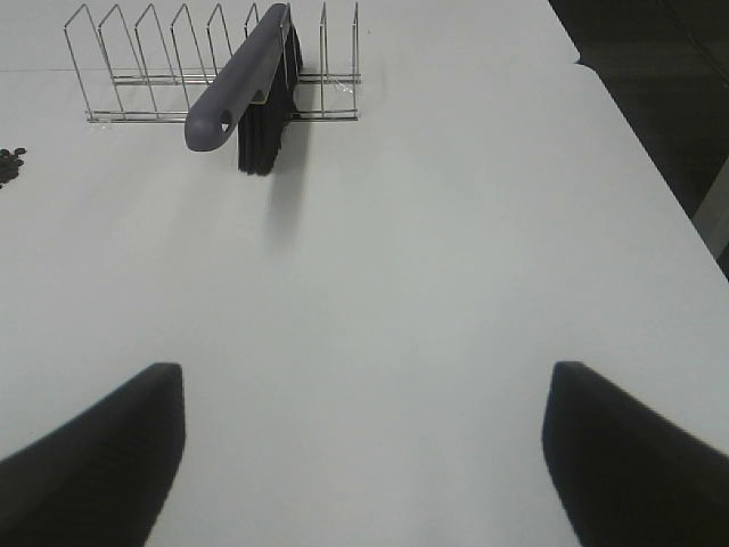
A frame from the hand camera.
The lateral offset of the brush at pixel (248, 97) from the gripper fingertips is 7.9 cm to the left.
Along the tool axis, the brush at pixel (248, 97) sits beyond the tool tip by 33.8 cm.
